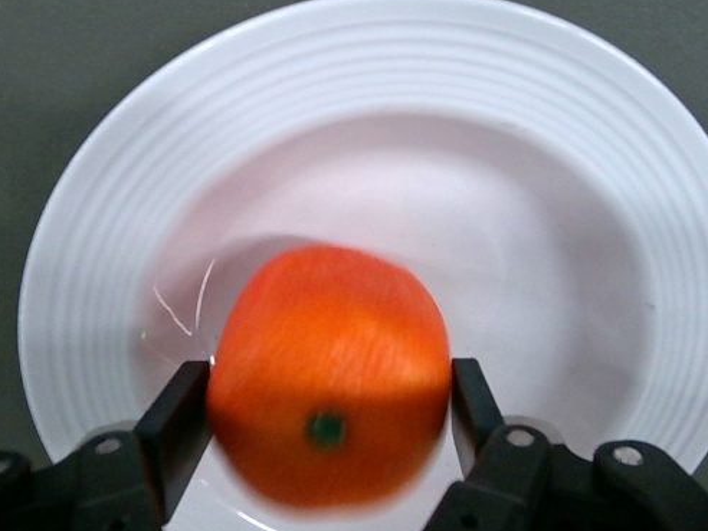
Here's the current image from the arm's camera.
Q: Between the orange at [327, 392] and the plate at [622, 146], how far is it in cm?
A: Looks like 10.3 cm.
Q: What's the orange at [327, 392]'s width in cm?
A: I'd say 6.0 cm.
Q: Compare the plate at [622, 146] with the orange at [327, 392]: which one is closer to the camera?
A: It's the orange.
